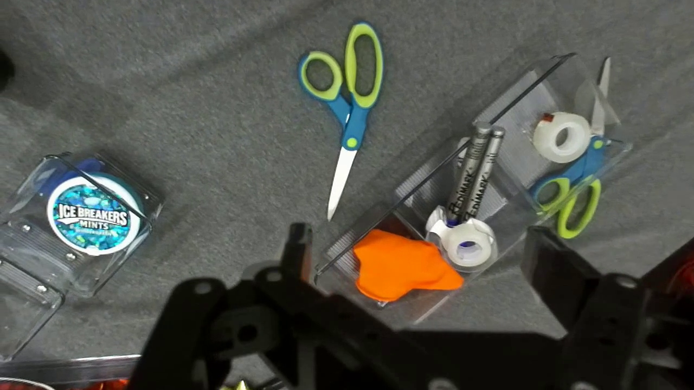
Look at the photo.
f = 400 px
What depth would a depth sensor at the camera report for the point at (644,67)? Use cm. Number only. 43.7
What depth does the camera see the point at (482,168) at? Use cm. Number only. 37.9
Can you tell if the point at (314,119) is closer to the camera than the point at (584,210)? yes
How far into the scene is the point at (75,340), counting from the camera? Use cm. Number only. 46.1
